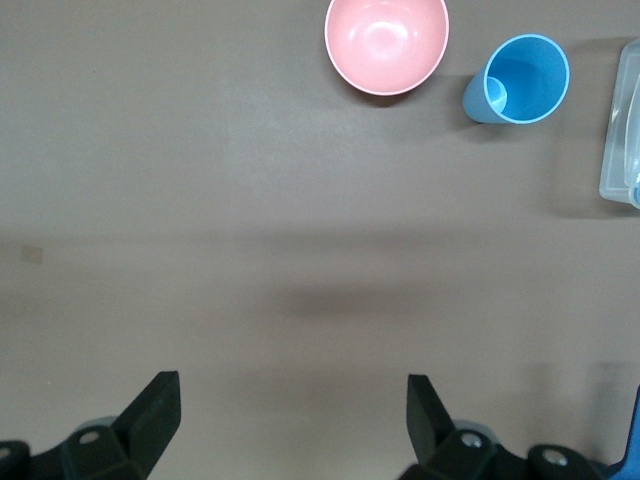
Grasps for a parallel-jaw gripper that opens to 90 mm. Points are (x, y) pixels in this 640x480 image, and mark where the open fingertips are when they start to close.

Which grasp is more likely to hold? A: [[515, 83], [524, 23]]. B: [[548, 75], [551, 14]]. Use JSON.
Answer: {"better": "A", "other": "finger_hits_object"}

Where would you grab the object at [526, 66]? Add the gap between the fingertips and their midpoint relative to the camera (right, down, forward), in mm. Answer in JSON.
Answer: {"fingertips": [[476, 61], [504, 131]], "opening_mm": 90, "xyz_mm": [202, -174, 462]}

